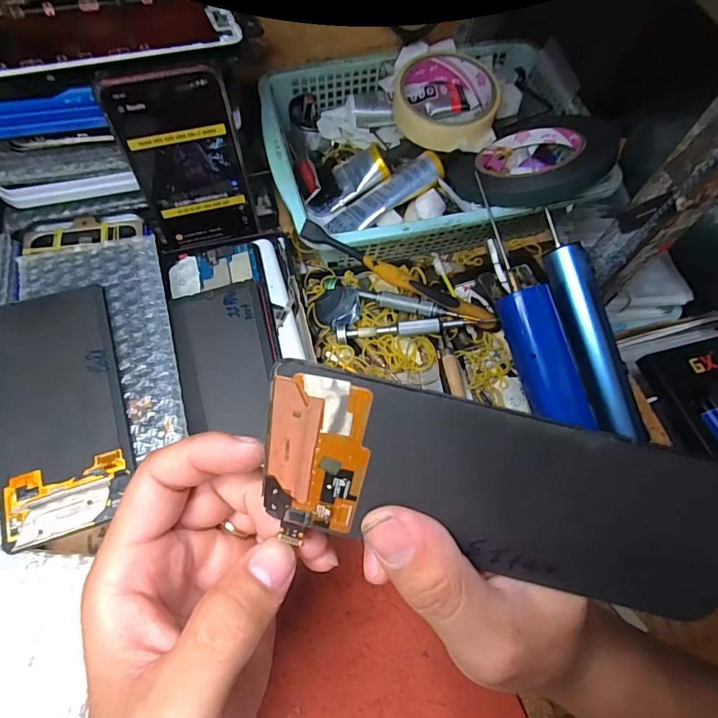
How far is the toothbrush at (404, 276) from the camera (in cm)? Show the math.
Edges: (301, 228), (497, 326)
Actual span across the view: about 16.0 cm
Span in the image = sqrt((497 - 301)^2 + (326 - 228)^2) = 219 px
Focal length: about 450 px
Distance from the camera = focal length * actual span / span in the image = 450 * 16.0 / 219 = 32.9 cm
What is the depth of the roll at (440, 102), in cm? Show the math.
Edges: (392, 102), (500, 102)
Actual span across the view: about 9.3 cm
Span in the image = 500 - 392 = 108 px
Distance from the camera = focal length * actual span / span in the image = 450 * 9.3 / 108 = 38.8 cm
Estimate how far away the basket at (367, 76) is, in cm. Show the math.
Edges: (268, 165), (583, 108)
Actual span across the view: about 27.6 cm
Span in the image = sqrt((583 - 268)^2 + (165 - 108)^2) = 320 px
Distance from the camera = focal length * actual span / span in the image = 450 * 27.6 / 320 = 38.8 cm
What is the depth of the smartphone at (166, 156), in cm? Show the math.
Edges: (156, 71), (200, 247)
Actual span across the view: about 12.9 cm
Span in the image = sqrt((200 - 156)^2 + (247 - 71)^2) = 181 px
Distance from the camera = focal length * actual span / span in the image = 450 * 12.9 / 181 = 32.1 cm
